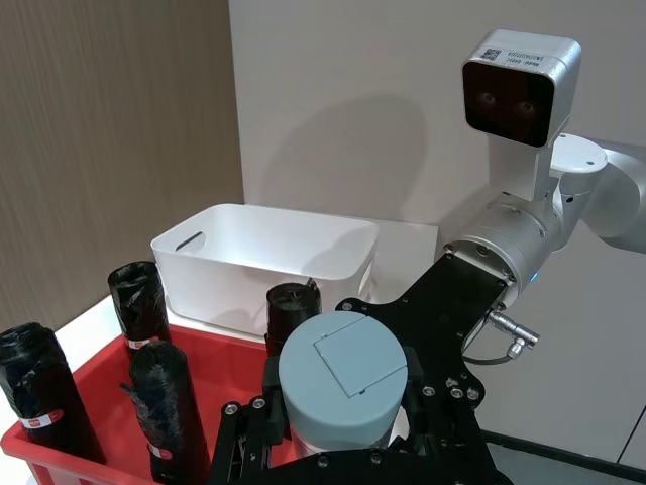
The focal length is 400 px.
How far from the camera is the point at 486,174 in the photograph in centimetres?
85.0

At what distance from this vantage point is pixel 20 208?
0.487 metres

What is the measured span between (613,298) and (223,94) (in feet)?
3.258

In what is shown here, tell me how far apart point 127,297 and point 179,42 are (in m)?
0.549

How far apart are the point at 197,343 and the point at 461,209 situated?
25.99 inches

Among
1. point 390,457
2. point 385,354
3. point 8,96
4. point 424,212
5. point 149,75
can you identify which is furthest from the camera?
point 424,212

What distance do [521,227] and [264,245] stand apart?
0.508 metres

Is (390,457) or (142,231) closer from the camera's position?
(390,457)

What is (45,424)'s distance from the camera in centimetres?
30.9

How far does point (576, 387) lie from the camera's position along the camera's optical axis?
1.009 meters

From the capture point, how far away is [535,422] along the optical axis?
1.084 metres

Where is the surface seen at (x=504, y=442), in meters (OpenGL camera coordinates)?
(0.520, -0.594, -1.144)

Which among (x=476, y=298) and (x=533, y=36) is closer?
(x=533, y=36)

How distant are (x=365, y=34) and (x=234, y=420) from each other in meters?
0.817

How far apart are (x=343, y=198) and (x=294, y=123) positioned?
20.8 centimetres

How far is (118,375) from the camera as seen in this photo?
0.421 m

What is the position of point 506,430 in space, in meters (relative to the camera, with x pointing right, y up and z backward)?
(0.515, -0.550, -1.120)

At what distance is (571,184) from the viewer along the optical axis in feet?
0.910

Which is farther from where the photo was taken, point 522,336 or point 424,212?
point 424,212

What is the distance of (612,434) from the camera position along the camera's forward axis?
40.77 inches

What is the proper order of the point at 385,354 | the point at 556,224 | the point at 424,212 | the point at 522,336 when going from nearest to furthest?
the point at 385,354 → the point at 522,336 → the point at 556,224 → the point at 424,212

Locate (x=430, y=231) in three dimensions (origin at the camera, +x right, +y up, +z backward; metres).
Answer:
(0.238, 0.012, -0.898)

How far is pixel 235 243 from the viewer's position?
715 millimetres
